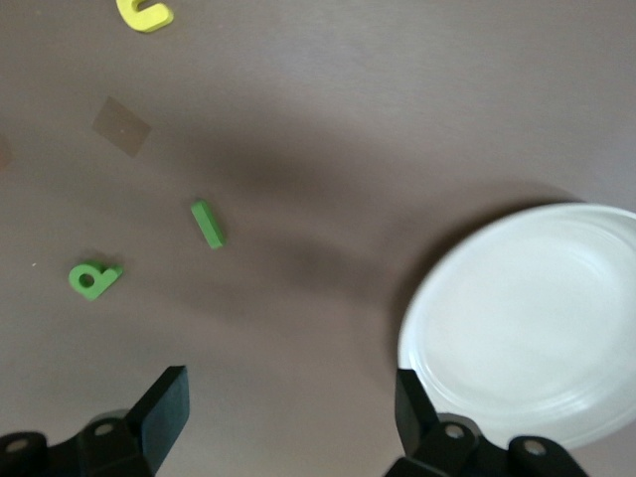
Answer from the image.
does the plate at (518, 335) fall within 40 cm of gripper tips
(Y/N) Y.
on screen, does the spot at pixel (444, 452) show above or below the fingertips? Below.
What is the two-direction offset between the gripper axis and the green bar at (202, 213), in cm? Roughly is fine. Left by 6 cm, then up by 7 cm.
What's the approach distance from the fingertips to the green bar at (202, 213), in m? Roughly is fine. 0.09 m.
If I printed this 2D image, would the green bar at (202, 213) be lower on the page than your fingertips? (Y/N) N.
